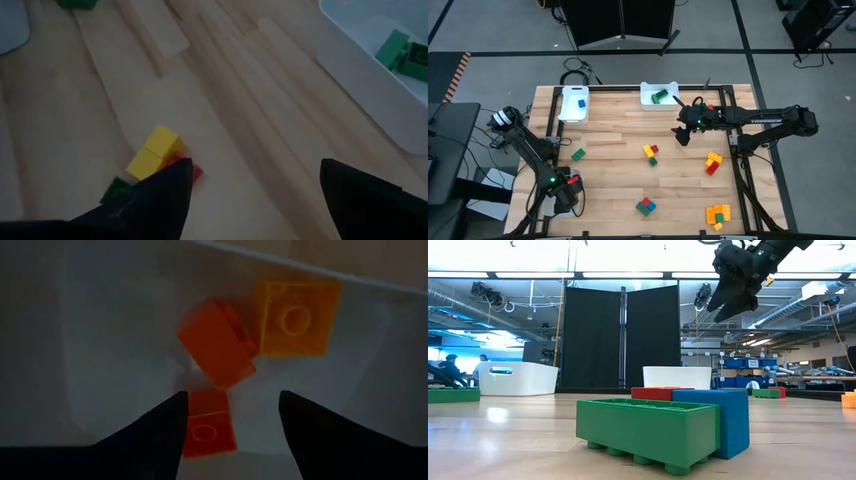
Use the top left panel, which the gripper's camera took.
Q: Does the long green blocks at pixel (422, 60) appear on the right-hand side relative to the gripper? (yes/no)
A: Yes
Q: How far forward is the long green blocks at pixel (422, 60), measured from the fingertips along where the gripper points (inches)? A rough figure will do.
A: Approximately 8 in.
